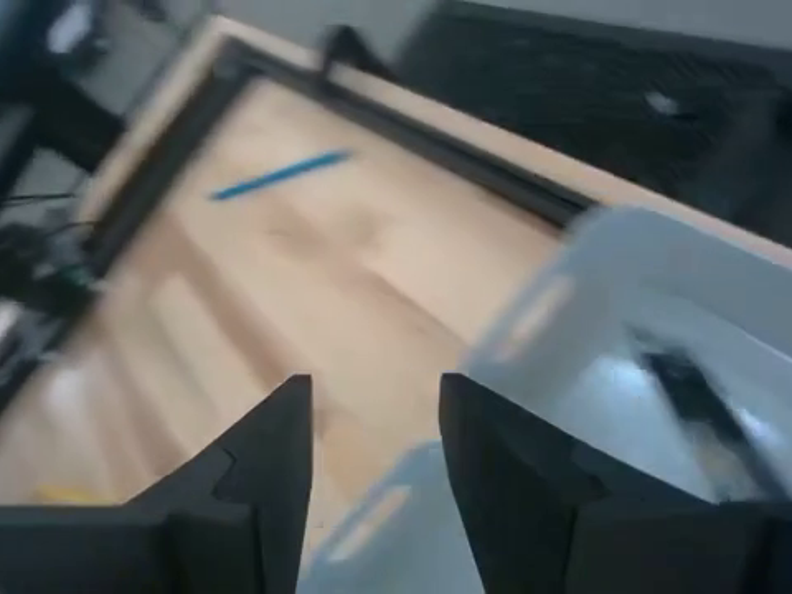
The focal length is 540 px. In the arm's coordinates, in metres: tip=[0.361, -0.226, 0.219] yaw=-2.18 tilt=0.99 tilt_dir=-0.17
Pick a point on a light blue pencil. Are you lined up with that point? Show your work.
Light blue pencil: pixel (278, 172)
Where the gripper would land if lowered vertically: (581, 510)
Gap right in the picture ≈ -0.208 m
Gap up in the picture ≈ 0.324 m
Picture right, in the arm's axes = (cos(yaw), sin(yaw)) = (cos(-2.18), sin(-2.18)) = (-0.572, -0.820)
Picture up, in the arm's axes = (-sin(yaw), cos(yaw)) = (0.820, -0.572)
Move = gap right × picture right + gap up × picture up = -0.208 × (-0.572, -0.820) + 0.324 × (0.820, -0.572) = (0.385, -0.015) m
New position = tip + move = (0.361, -0.226) + (0.385, -0.015) = (0.746, -0.241) m
Length of the move = √(0.385² + (-0.015)²) = 0.385 m
Lined up (within 0.02 m)? 0.385 ≥ 0.02, so no
